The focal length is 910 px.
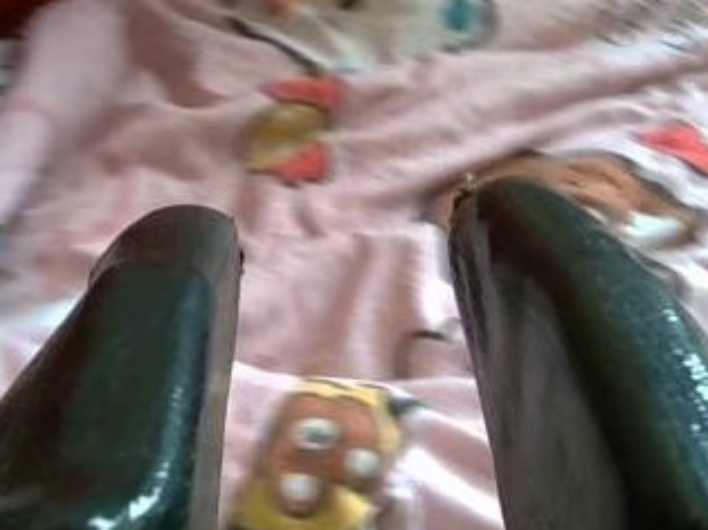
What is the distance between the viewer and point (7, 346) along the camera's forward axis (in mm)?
315

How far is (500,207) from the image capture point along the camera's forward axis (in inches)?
3.53

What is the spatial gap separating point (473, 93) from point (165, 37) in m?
0.229

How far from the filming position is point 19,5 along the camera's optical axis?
0.675 m

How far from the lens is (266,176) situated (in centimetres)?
55.3

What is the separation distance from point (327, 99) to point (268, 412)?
328 millimetres

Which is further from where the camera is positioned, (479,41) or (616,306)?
(479,41)

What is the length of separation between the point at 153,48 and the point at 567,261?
608 millimetres

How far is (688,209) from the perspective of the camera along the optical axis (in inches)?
24.18

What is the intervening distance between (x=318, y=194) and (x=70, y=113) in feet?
0.546

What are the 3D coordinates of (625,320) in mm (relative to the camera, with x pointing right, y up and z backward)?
(20, -4, -68)

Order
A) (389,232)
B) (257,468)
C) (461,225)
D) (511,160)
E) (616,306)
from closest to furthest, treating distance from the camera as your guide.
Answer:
(616,306)
(461,225)
(257,468)
(389,232)
(511,160)

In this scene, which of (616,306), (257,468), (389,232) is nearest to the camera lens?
(616,306)

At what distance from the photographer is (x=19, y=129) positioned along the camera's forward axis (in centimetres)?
51.8

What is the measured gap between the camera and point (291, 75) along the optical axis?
0.627m

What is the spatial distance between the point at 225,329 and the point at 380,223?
465 mm

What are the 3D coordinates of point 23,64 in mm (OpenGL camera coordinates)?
(-215, 130, -562)

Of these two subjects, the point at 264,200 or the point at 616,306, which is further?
the point at 264,200

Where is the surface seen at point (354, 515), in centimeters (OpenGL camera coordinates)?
(-0.1, -8.4, -30.5)

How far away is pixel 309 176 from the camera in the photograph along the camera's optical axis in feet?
1.837

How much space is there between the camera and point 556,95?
2.205 ft

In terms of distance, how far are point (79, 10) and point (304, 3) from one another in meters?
0.172

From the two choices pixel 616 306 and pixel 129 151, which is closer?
pixel 616 306
